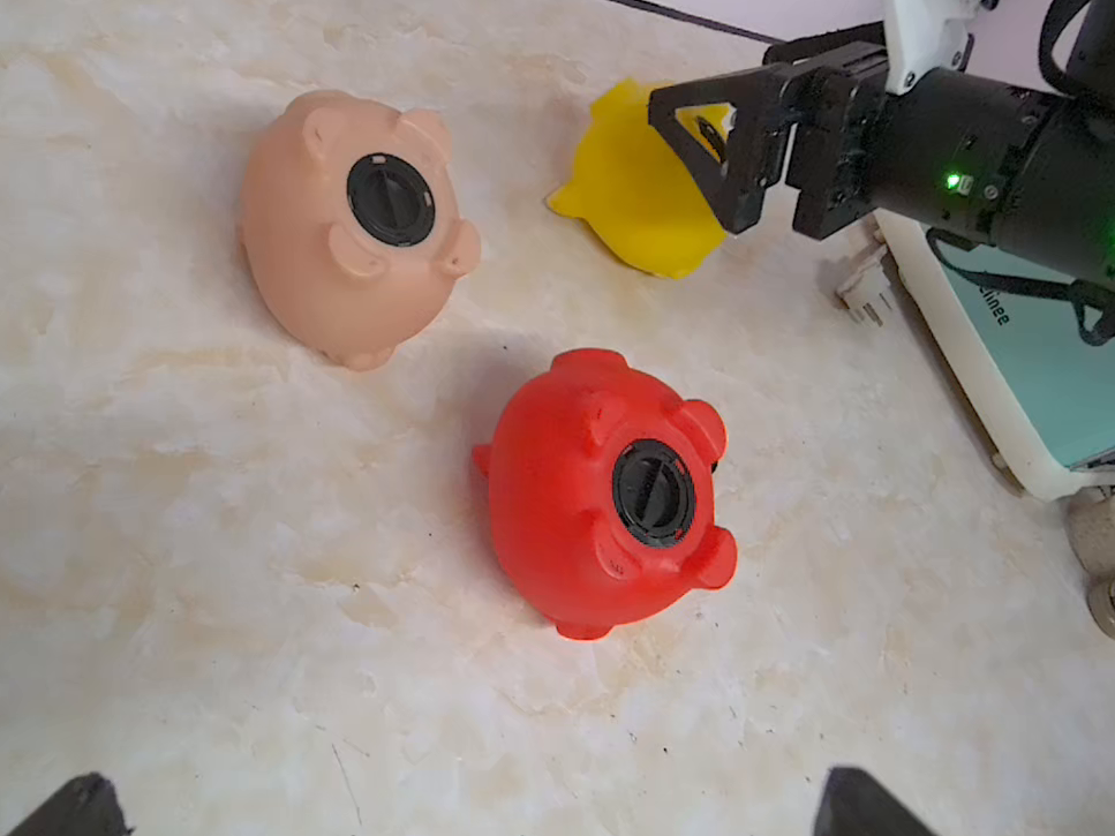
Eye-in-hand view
**Question:** What would you say the width of the peach-pink piggy bank near [363, 245] is? Measure in m. Roughly is fine.
**Answer:** 0.10 m.

**Question:** Would a 0.3 m slot accommodate the red piggy bank near [602, 456] widthwise? Write 1 for yes and 0 for no.
**Answer:** 1

**Question:** Looking at this photo, what's the depth of the peach-pink piggy bank near [363, 245]? Measure in m. Roughly is fine.
**Answer:** 0.33 m.

**Question:** At what distance from the camera does the red piggy bank near [602, 456] appear? Measure in m. Roughly is fine.
**Answer:** 0.32 m.

**Question:** For the log: distance between the red piggy bank near [602, 456] and the peach-pink piggy bank near [363, 245]? Measure in m. Roughly is fine.
**Answer:** 0.13 m.

